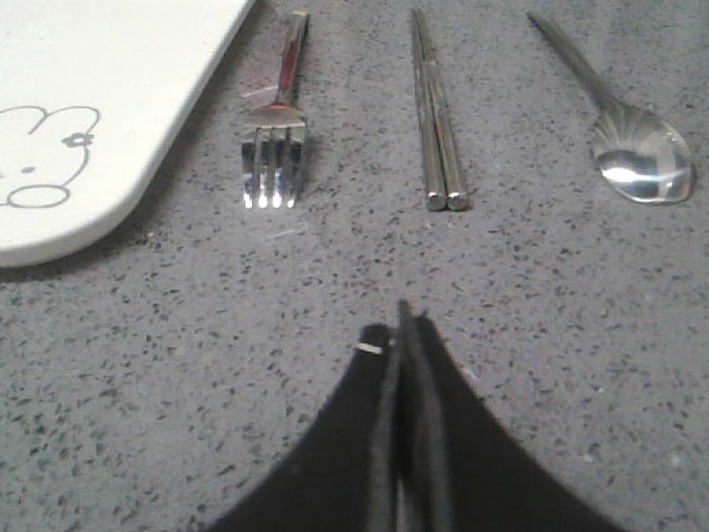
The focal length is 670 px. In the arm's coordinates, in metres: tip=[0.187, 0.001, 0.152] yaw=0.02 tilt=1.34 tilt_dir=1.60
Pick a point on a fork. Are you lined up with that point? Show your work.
Fork: at (274, 148)
Going straight down, the gripper lands at: (414, 523)
Error right in the picture: about -0.047 m
Error up in the picture: about 0.135 m
Picture right, in the arm's axes = (cos(yaw), sin(yaw)) = (cos(0.02), sin(0.02)) = (1.000, 0.020)
Picture up, in the arm's axes = (-sin(yaw), cos(yaw)) = (-0.020, 1.000)
Move = error right * picture right + error up * picture up = -0.047 * (1.000, 0.020) + 0.135 * (-0.020, 1.000) = (-0.050, 0.134) m
Target = tip + move = (0.187, 0.001) + (-0.050, 0.134) = (0.137, 0.135) m
Length of the move = sqrt((-0.050)^2 + 0.134^2) = 0.143 m
Lined up (within 0.02 m)? 0.143 >= 0.02, so no
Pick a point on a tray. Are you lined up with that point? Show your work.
Tray: at (90, 57)
Going straight down, the gripper lands at: (414, 523)
Error right in the picture: about -0.150 m
Error up in the picture: about 0.228 m
Picture right, in the arm's axes = (cos(yaw), sin(yaw)) = (cos(0.02), sin(0.02)) = (1.000, 0.020)
Picture up, in the arm's axes = (-sin(yaw), cos(yaw)) = (-0.020, 1.000)
Move = error right * picture right + error up * picture up = -0.150 * (1.000, 0.020) + 0.228 * (-0.020, 1.000) = (-0.155, 0.225) m
Target = tip + move = (0.187, 0.001) + (-0.155, 0.225) = (0.032, 0.226) m
Length of the move = sqrt((-0.155)^2 + 0.225^2) = 0.273 m
Lined up (within 0.02 m)? 0.273 >= 0.02, so no
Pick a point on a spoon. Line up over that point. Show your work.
Spoon: at (641, 155)
Going straight down, the gripper lands at: (414, 523)
Error right in the picture: about 0.093 m
Error up in the picture: about 0.145 m
Picture right, in the arm's axes = (cos(yaw), sin(yaw)) = (cos(0.02), sin(0.02)) = (1.000, 0.020)
Picture up, in the arm's axes = (-sin(yaw), cos(yaw)) = (-0.020, 1.000)
Move = error right * picture right + error up * picture up = 0.093 * (1.000, 0.020) + 0.145 * (-0.020, 1.000) = (0.090, 0.147) m
Target = tip + move = (0.187, 0.001) + (0.090, 0.147) = (0.277, 0.148) m
Length of the move = sqrt(0.090^2 + 0.147^2) = 0.172 m
Lined up before moving (within 0.02 m)? 0.172 >= 0.02, so no
